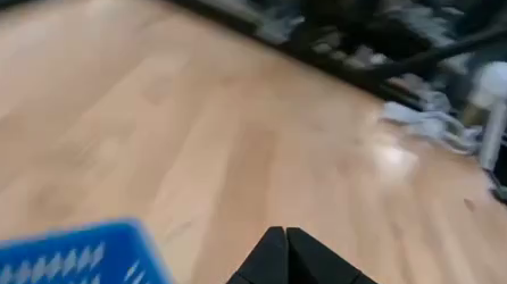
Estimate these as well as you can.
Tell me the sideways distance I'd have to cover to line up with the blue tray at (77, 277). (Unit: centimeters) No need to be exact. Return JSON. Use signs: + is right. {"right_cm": -10}
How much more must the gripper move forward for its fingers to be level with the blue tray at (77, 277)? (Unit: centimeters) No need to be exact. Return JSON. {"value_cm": 7}
